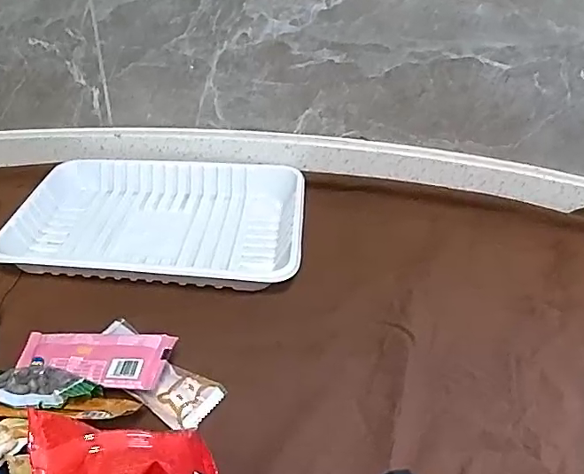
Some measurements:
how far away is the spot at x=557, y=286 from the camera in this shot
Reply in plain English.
From where the picture was taken, the spot at x=557, y=286 is about 50.3 cm away.

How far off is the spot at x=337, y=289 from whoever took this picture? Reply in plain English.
Along the camera's viewing axis, the spot at x=337, y=289 is 47.3 cm out.

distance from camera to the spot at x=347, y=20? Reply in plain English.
The camera sees the spot at x=347, y=20 at a depth of 53.0 cm.

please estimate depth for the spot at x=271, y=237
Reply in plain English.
The camera is separated from the spot at x=271, y=237 by 54.0 cm.

